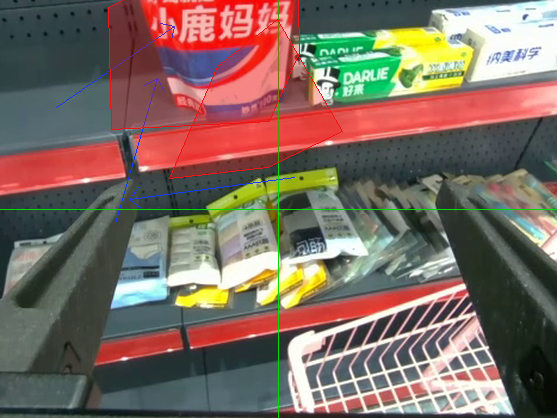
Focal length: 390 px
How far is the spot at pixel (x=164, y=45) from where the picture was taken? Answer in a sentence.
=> From the lens, the spot at pixel (x=164, y=45) is about 381 millimeters away.
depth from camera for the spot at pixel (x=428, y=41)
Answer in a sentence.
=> From the viewpoint of this photo, the spot at pixel (x=428, y=41) is 471 millimeters away.
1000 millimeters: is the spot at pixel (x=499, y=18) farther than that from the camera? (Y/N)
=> N
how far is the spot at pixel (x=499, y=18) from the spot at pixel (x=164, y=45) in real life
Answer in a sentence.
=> The distance from the spot at pixel (x=164, y=45) to the spot at pixel (x=499, y=18) is 429 millimeters.
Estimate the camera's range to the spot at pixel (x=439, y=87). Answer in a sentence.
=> The camera is separated from the spot at pixel (x=439, y=87) by 480 millimeters.
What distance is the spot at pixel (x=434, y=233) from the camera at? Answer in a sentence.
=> Seen from the camera, the spot at pixel (x=434, y=233) lies at a depth of 863 millimeters.
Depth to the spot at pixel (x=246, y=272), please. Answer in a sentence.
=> From where the picture was taken, the spot at pixel (x=246, y=272) is about 746 millimeters away.
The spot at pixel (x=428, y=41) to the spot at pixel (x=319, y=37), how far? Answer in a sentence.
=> As the crow flies, the spot at pixel (x=428, y=41) to the spot at pixel (x=319, y=37) is 127 millimeters.
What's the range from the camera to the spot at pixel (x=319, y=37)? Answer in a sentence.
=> The spot at pixel (x=319, y=37) appears at a camera distance of 487 millimeters.
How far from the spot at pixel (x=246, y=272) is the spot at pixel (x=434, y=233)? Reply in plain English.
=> Straight-line distance, the spot at pixel (x=434, y=233) to the spot at pixel (x=246, y=272): 415 millimeters.
